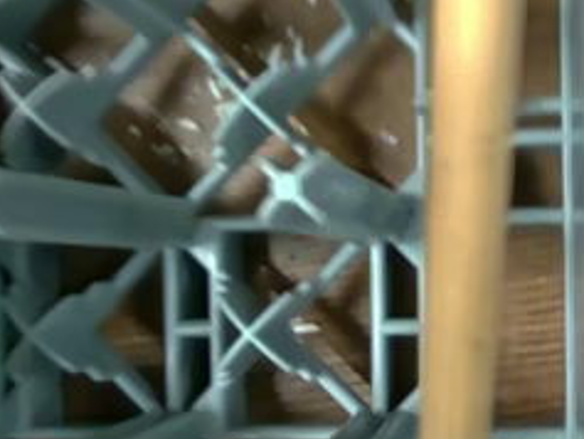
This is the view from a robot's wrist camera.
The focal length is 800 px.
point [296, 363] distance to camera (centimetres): 19.1
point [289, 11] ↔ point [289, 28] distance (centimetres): 0.4
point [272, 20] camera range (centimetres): 21.6
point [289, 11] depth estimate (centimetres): 21.5
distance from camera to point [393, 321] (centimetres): 19.3
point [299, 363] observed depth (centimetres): 19.2
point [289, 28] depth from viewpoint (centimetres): 21.5
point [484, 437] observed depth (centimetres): 8.1
